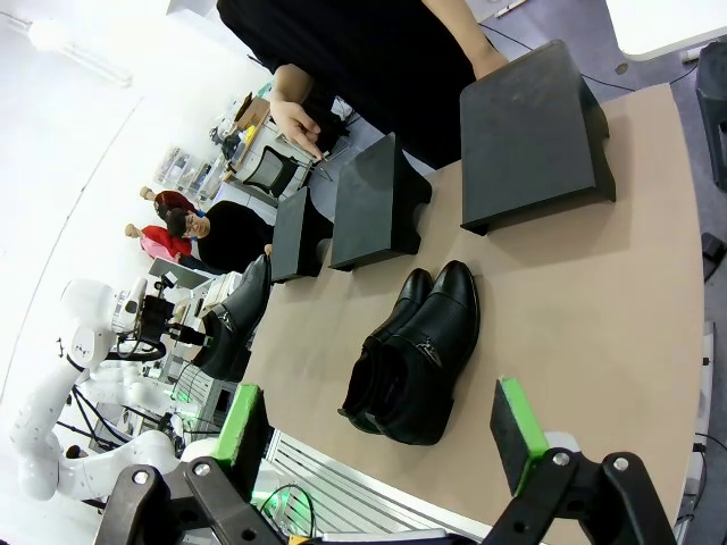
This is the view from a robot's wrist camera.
At what distance from the camera does the spot at (x=210, y=102) appear?
=> Around 4.95 m.
For the spot at (x=551, y=224) and the spot at (x=315, y=409), which is farther from the camera?
=> The spot at (x=315, y=409).
Give me the range from the camera to the spot at (x=116, y=318).
=> Around 0.70 m.
ok so the spot at (x=110, y=241) and the spot at (x=679, y=75), which one is further away from the camera in this shot
=> The spot at (x=110, y=241).
Camera-to-spot at (x=97, y=76) range?
=> Around 4.38 m.
How far is the spot at (x=210, y=102) located from the spot at (x=116, y=318)?
=> Around 5.18 m.
